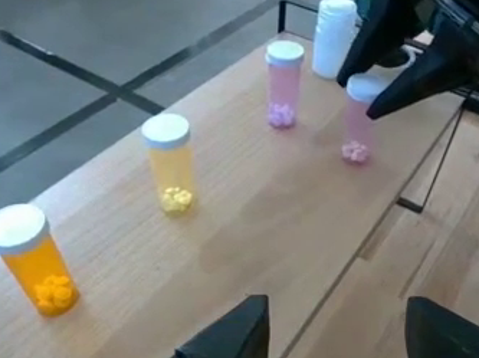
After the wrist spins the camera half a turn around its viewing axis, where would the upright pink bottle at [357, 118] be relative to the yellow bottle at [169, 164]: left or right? left
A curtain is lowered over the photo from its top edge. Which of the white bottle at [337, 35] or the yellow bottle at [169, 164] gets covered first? the white bottle
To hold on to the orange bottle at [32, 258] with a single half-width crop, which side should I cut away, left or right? right
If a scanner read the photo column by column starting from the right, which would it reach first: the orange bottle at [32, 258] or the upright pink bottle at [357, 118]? the upright pink bottle
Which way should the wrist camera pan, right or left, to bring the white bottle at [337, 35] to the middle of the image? right
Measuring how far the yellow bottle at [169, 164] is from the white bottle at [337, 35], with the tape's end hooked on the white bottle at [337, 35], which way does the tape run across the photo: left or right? left
